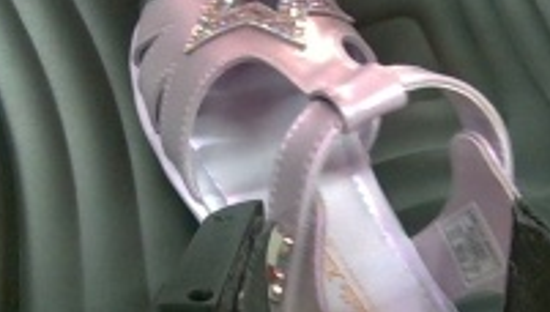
Relative to the camera, is point (532,86) nearer than point (99,182)? Reply YES or NO.
=> NO
ok so point (56,151) and point (225,34), which one is further away from the camera in this shot
=> point (56,151)
Point (99,182) from point (75,206), distance (cm)?
=> 1.1
Where along the depth axis is point (105,83), counting from the camera (cm)?
=> 21.4
What's the depth to point (75,206) (cm)?
=> 19.4
